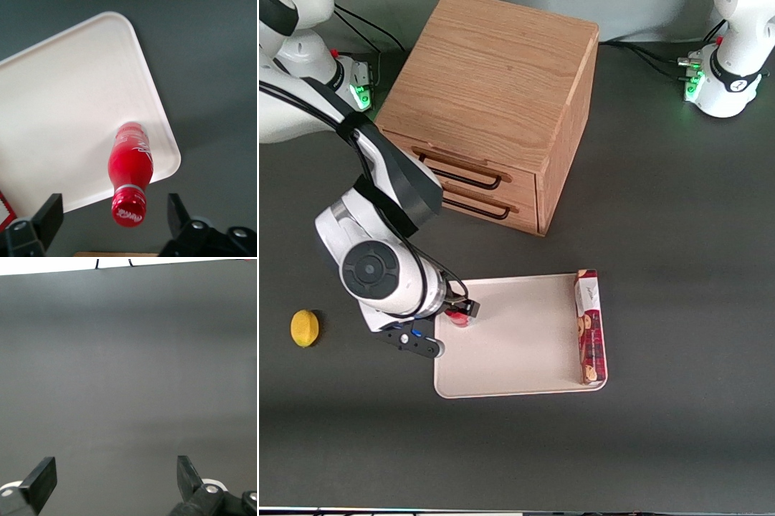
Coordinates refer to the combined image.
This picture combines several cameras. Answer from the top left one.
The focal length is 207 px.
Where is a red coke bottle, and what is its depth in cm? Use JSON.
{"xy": [129, 166], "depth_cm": 20.0}
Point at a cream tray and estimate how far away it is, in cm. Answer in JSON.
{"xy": [48, 112], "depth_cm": 32.7}
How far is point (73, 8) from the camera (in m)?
0.289
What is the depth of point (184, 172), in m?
0.354
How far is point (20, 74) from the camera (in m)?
0.312
